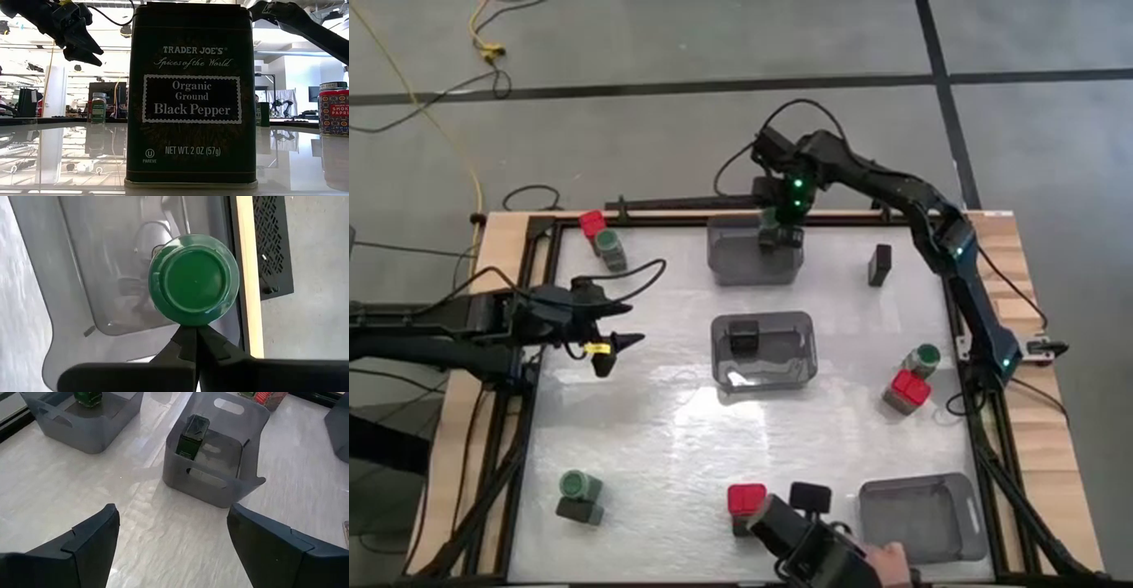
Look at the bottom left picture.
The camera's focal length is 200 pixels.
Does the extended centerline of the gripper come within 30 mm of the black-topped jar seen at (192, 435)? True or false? false
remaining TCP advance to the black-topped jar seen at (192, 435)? about 18 cm
